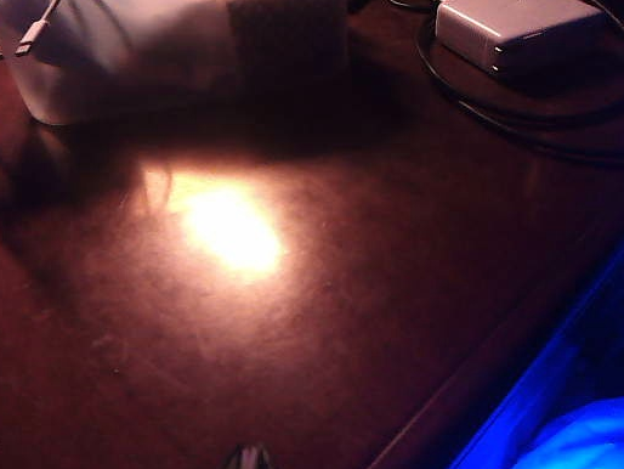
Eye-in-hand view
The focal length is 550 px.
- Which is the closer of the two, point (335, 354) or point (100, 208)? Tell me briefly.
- Should be point (335, 354).
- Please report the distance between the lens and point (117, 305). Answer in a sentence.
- I'd say 235 millimeters.
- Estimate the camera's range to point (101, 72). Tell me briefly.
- Maybe 338 millimeters.
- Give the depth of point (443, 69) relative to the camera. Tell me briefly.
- About 371 millimeters from the camera.
